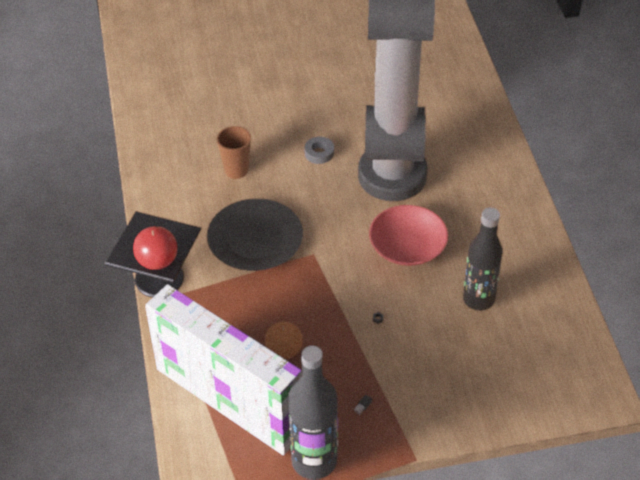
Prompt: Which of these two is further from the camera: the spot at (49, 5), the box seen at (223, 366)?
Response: The spot at (49, 5).

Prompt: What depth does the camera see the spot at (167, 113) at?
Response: 2.63 m.

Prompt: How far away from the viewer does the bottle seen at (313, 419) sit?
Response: 1.92 m.

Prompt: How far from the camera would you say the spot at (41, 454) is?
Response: 3.17 m.

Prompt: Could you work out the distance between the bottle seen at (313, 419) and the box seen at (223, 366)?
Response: 0.19 m.

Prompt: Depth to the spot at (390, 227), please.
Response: 2.41 m.

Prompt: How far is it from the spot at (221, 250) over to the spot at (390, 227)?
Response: 0.33 m.

